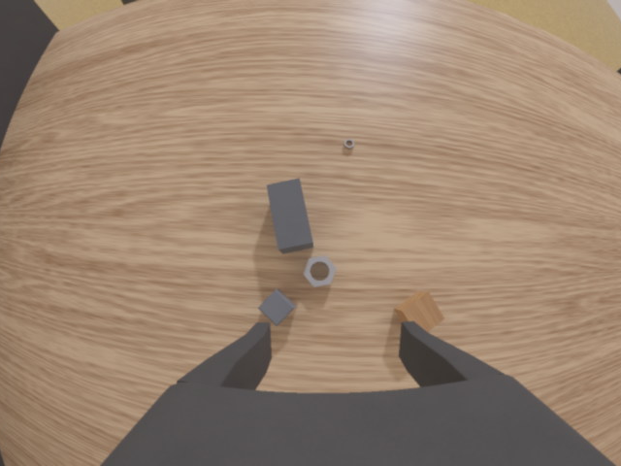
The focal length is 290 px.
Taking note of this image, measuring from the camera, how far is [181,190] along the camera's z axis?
0.936ft

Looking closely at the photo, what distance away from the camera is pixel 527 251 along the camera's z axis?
0.265 metres

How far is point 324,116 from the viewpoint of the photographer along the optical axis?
29.6 cm

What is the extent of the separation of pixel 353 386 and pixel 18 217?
519 mm

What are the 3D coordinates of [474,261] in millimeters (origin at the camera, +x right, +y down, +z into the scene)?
(168, 30, 266)

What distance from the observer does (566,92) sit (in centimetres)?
30.6

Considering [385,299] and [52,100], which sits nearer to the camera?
[385,299]

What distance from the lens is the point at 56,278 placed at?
0.272 m

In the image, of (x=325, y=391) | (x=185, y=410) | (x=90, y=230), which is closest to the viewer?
(x=185, y=410)

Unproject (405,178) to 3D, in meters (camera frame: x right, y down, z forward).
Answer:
(0.096, -0.056, 0.282)

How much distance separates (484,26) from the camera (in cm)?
32.7

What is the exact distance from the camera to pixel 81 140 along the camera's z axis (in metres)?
0.304

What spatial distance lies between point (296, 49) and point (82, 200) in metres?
0.327

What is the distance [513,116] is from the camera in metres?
0.296

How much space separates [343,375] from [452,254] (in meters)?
0.159

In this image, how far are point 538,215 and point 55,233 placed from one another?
606 millimetres

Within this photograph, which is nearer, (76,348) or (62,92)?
(76,348)
